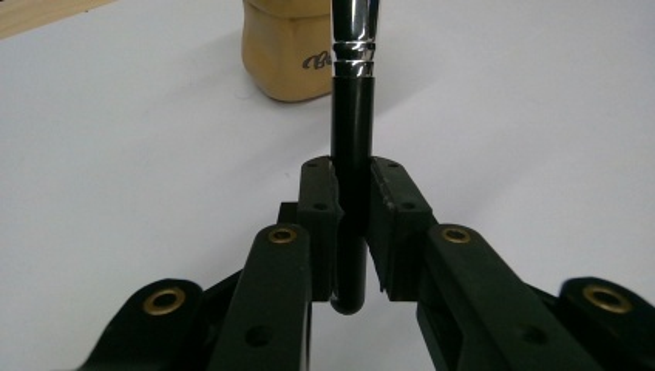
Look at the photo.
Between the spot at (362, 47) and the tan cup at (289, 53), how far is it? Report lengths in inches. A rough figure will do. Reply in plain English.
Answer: Taking depth into account, the tan cup at (289, 53) and the spot at (362, 47) are 4 in apart.
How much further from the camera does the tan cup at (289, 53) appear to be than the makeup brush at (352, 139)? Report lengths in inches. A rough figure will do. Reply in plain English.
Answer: From the viewpoint, the tan cup at (289, 53) is farther than the makeup brush at (352, 139) by approximately 4 in.
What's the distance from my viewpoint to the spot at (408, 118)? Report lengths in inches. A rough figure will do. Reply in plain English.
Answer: From the lens, the spot at (408, 118) is about 8 in away.
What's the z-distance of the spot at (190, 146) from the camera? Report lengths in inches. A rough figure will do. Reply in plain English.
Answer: In this image, the depth of the spot at (190, 146) is roughly 8 in.
